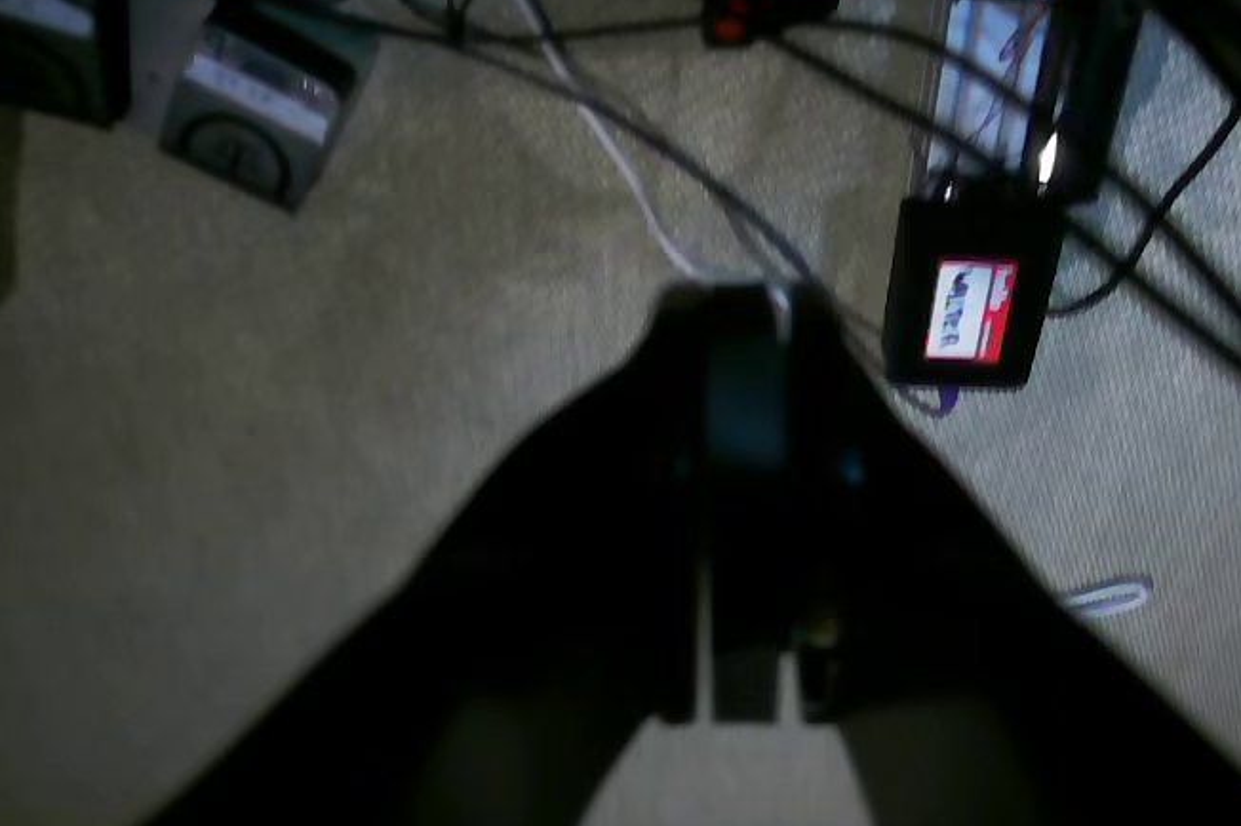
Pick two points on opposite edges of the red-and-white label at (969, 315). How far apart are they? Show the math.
Physical span ≈ 6.6 cm
Endpoints: (962, 360), (978, 260)
Span in the image = √((978 − 962)² + (360 − 260)²) = 101 px
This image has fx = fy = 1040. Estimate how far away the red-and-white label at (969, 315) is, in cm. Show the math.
Distance from the camera = focal length × physical span / span in the image = 1040 × 6.6 / 101 = 68.0 cm
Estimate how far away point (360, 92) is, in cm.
66.0
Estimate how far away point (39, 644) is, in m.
0.979
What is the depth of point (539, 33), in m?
0.638
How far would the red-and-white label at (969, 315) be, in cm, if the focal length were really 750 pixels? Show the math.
Distance from the camera = focal length × physical span / span in the image = 750 × 6.6 / 101 = 49.0 cm
